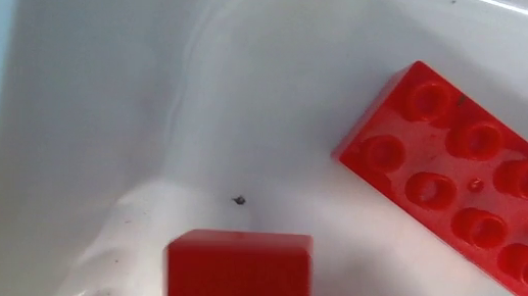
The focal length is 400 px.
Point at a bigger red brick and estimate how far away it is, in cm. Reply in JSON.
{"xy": [457, 176], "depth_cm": 10.0}
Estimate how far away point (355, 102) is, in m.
0.118
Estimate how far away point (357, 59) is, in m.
0.116
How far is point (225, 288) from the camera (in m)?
0.093
